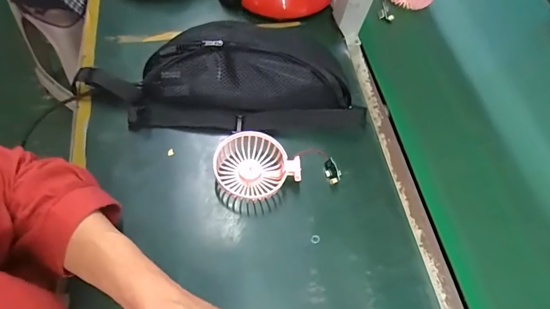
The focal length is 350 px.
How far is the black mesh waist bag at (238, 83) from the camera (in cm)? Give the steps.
Edges: (75, 82), (344, 73)
Actual span ≈ 35.9 cm
Apparent span = sqrt((344 - 75)^2 + (82 - 73)^2) = 269 px
Depth = focal length * actual span / apparent span = 350 * 35.9 / 269 = 46.7 cm
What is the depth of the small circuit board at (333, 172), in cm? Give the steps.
Edges: (326, 160), (337, 183)
Actual span ≈ 3.3 cm
Apparent span = sqrt((337 - 326)^2 + (183 - 160)^2) = 25 px
Depth = focal length * actual span / apparent span = 350 * 3.3 / 25 = 46.2 cm
